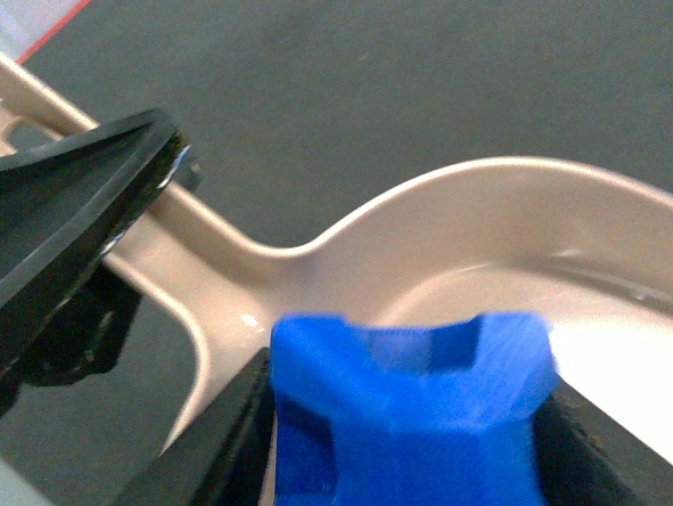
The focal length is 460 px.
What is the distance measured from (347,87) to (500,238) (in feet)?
1.12

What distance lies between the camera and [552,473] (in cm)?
7.8

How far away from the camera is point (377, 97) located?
439mm

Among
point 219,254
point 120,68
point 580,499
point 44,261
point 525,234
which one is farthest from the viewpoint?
point 120,68

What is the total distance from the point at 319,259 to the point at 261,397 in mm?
65

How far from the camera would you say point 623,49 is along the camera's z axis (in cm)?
37.1

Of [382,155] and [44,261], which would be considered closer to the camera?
[44,261]

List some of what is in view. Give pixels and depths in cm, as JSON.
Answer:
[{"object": "tray bowl", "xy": [520, 241], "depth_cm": 16.6}]

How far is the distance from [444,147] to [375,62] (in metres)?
0.15

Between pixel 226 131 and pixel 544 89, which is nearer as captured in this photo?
pixel 544 89

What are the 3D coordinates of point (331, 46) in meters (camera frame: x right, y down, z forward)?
(-0.005, -0.233, 0.516)

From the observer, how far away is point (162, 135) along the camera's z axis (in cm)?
11.7

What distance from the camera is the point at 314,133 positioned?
1.442ft

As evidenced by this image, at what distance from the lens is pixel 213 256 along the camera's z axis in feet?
0.43

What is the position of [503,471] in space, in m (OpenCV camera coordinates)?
(0.025, 0.032, 0.066)

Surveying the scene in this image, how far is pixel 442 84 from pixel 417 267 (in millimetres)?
302

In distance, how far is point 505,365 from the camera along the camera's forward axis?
0.261 ft

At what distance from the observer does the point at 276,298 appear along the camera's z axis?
138 mm
